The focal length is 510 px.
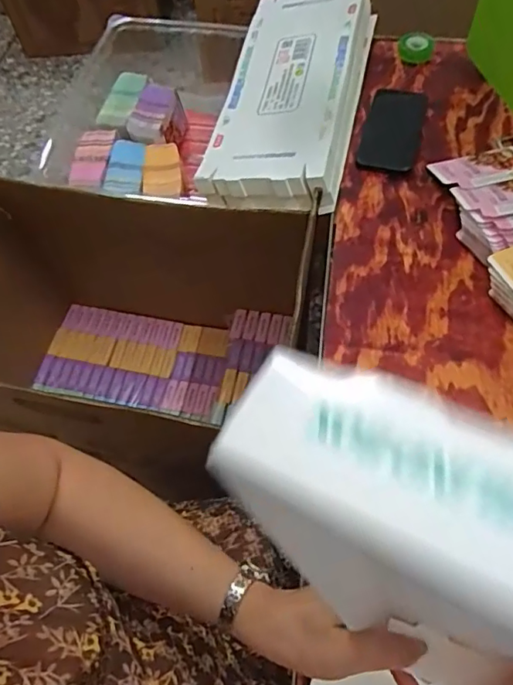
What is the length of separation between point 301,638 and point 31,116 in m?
1.892

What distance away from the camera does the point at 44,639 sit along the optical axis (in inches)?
9.04

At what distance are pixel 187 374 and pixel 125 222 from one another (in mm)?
396

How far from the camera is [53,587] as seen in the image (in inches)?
10.19

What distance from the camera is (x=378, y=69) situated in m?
0.787

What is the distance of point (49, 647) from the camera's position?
0.230m

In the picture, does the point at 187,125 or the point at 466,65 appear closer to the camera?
the point at 466,65

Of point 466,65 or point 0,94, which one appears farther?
point 0,94

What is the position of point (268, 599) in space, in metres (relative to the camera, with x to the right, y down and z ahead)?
(0.008, 0.181, 0.358)

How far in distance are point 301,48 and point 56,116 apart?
48.34 inches

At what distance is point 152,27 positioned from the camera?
3.089 ft

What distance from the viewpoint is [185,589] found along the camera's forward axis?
0.365m

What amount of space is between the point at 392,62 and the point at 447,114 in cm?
13.2

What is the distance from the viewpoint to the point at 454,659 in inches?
13.64

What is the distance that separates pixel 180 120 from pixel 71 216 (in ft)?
1.132

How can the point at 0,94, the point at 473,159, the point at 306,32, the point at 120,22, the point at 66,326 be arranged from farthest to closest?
the point at 0,94, the point at 66,326, the point at 120,22, the point at 306,32, the point at 473,159

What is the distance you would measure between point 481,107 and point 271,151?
13.09 inches

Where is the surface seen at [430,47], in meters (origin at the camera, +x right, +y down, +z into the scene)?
(0.281, -0.476, 0.818)

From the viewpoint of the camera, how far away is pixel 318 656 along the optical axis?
0.335 m

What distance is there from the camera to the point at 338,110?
2.341 ft

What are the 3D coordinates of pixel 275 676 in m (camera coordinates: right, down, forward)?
(0.018, 0.323, 0.492)

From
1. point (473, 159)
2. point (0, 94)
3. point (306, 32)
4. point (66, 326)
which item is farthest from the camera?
point (0, 94)

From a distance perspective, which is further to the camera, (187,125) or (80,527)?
(187,125)
